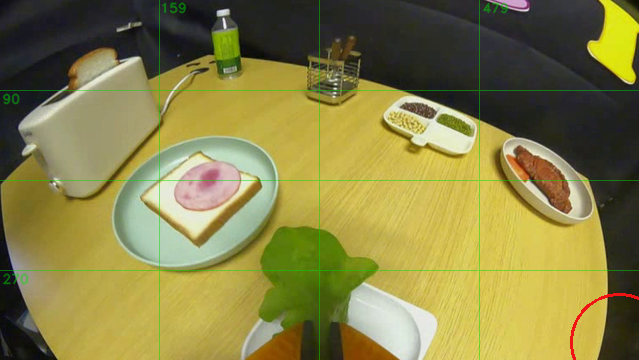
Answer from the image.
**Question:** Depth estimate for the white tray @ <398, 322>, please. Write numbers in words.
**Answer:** Twenty centimetres.

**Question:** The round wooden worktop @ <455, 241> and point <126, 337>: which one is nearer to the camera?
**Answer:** Point <126, 337>.

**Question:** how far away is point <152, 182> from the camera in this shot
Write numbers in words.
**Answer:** Thirty-two centimetres.

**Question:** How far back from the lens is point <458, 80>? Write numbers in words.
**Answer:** Fifty-one centimetres.

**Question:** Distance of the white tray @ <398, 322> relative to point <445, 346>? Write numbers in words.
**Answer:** Six centimetres.

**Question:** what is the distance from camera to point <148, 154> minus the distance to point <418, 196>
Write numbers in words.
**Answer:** Six centimetres.

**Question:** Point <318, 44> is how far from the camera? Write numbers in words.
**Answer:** Sixty-three centimetres.

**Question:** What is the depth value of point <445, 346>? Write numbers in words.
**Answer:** Nineteen centimetres.

